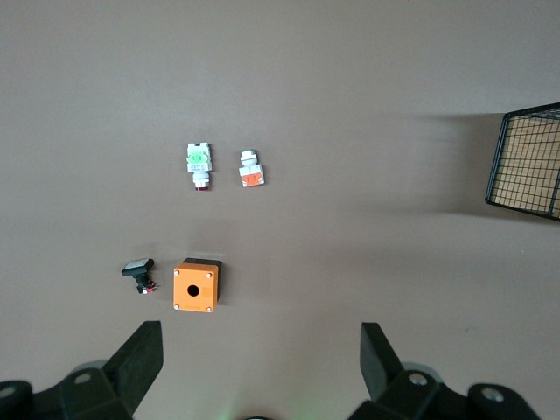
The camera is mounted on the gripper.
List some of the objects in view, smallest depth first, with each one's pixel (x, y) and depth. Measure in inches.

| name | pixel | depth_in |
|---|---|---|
| black wire basket | [525, 177] | 22.3 |
| white electrical connector | [251, 173] | 23.2 |
| white electrical connector | [199, 155] | 23.3 |
| orange box | [197, 282] | 23.3 |
| black electrical switch | [139, 269] | 24.7 |

